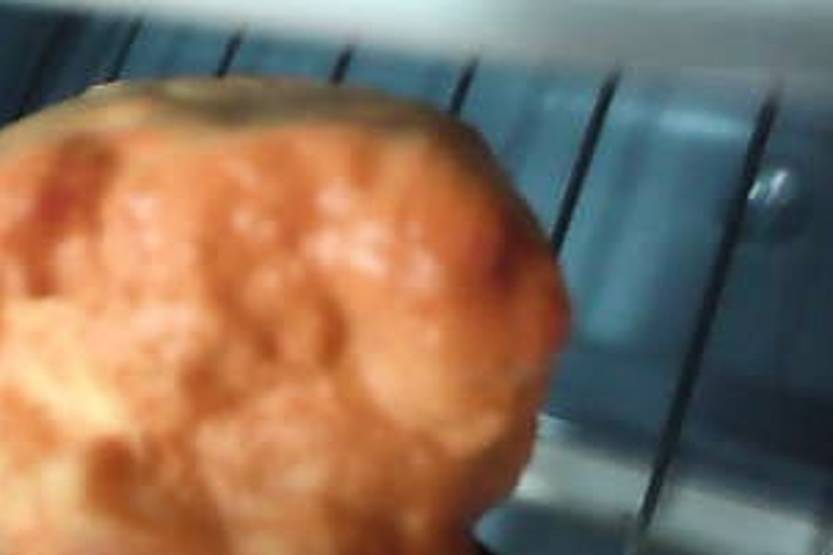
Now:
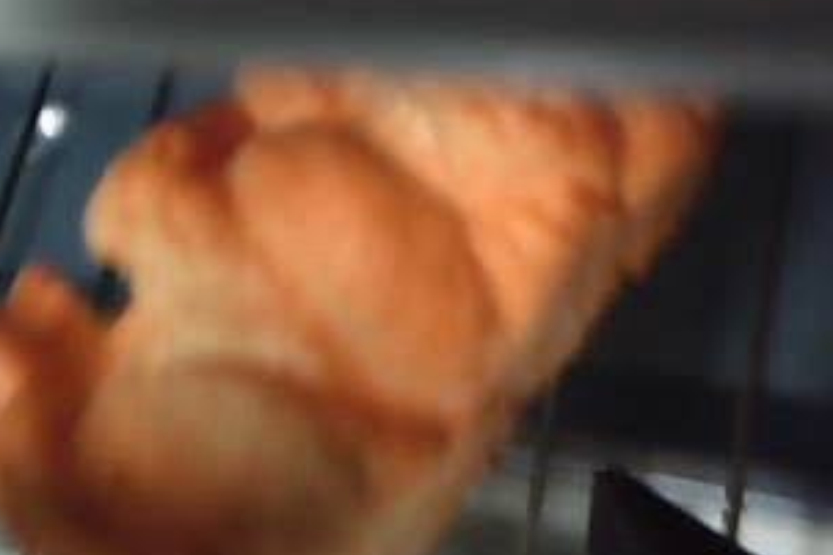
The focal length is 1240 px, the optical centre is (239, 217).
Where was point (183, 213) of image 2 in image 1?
moved
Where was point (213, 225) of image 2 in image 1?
moved
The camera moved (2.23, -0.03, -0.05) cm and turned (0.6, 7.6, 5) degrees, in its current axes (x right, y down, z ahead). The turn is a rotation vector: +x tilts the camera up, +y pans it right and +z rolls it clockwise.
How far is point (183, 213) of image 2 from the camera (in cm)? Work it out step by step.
Match in image 1: it moved, so can't triangulate
Depth ≈ 12.6 cm
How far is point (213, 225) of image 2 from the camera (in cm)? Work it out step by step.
Match in image 1: it moved, so can't triangulate
Depth ≈ 12.6 cm
